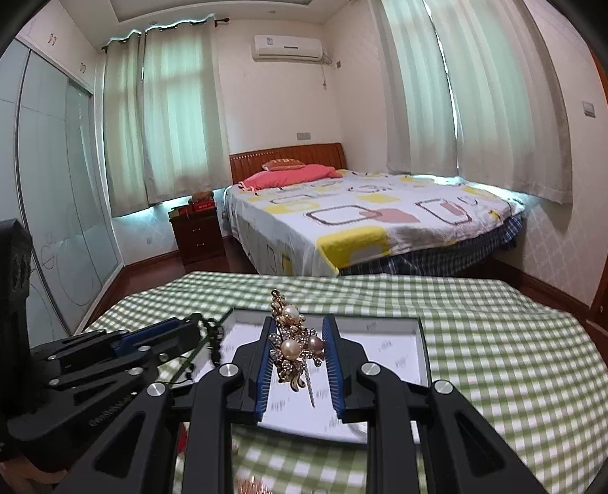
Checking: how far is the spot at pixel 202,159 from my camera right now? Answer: about 2.20 metres
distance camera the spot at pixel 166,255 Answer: about 2.33 metres
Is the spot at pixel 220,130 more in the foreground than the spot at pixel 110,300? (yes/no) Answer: no
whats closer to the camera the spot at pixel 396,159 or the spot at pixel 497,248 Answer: the spot at pixel 497,248
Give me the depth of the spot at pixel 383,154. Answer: about 2.23 metres
